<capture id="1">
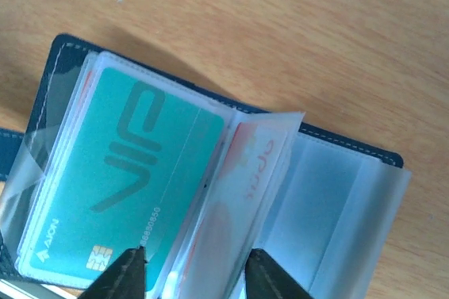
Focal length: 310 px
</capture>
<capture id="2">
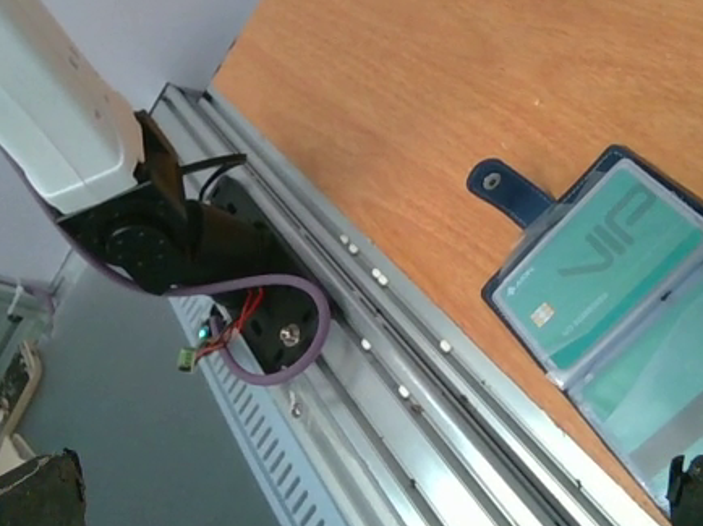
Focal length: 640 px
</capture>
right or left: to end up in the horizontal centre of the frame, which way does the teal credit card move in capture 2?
left
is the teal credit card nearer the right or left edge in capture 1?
left
